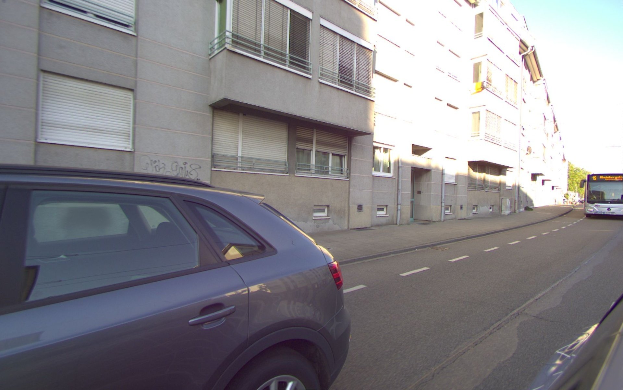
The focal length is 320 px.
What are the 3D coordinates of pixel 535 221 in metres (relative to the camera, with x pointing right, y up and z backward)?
(12.24, -1.58, -17.25)

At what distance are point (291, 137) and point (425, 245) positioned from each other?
16.4 ft

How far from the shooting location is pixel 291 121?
395 inches

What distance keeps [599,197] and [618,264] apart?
63.0 ft

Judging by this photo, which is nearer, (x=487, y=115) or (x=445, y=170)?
(x=445, y=170)

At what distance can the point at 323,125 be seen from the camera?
10.9 m

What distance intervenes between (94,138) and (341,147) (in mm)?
7536

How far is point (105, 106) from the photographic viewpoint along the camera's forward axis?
686 cm

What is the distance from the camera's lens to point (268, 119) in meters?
9.56

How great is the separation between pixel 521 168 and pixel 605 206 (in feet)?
17.7

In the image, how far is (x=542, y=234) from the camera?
11929 mm

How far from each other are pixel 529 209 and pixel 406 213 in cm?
1802

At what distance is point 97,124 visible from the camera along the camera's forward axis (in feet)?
22.2

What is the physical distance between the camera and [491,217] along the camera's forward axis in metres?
17.7

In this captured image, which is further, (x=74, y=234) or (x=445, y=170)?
(x=445, y=170)

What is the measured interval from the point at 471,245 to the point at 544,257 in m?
1.96

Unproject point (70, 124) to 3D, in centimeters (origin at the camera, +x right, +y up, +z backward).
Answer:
(-475, 128, -647)

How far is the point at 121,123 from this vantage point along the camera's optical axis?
7.05 meters

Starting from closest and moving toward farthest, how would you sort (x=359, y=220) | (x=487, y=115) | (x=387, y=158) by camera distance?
(x=359, y=220), (x=387, y=158), (x=487, y=115)

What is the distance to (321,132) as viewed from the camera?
1098cm

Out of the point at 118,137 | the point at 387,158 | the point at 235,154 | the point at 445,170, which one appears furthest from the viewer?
the point at 445,170

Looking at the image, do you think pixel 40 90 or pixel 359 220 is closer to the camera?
pixel 40 90

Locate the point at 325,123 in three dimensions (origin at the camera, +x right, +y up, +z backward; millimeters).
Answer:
(564, 2028, -9967)
